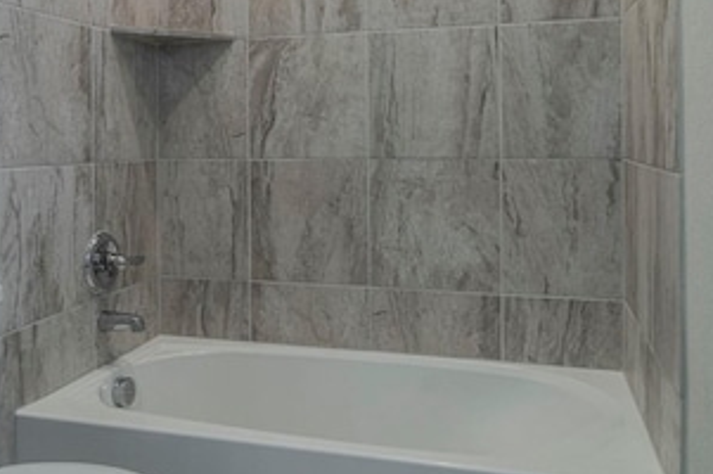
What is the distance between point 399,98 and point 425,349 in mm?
732

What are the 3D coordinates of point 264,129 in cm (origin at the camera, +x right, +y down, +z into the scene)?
(-29, -34, 216)

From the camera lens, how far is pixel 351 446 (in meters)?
1.57

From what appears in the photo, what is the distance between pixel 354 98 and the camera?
208cm

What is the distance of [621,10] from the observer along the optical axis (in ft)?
6.05

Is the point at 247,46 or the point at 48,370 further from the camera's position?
the point at 247,46

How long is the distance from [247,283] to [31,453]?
2.50ft

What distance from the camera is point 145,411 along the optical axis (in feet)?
6.74

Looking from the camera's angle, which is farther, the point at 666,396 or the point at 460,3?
the point at 460,3

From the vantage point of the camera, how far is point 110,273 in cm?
197

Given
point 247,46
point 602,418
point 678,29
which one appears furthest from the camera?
point 247,46

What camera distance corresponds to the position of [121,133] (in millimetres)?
2046

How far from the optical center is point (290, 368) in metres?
2.17

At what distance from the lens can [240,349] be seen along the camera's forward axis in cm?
220

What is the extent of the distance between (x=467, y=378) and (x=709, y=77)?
1234 mm

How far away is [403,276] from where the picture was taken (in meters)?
2.12

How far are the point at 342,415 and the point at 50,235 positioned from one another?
0.96 metres

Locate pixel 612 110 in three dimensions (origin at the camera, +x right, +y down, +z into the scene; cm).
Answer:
(68, -34, 190)

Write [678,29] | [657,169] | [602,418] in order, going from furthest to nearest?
[602,418], [657,169], [678,29]

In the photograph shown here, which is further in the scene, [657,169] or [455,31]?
[455,31]

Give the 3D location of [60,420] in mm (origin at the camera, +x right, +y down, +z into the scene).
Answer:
(-690, 419, 1685)

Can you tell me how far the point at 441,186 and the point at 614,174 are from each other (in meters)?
0.46

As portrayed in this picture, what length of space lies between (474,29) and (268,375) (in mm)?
1177
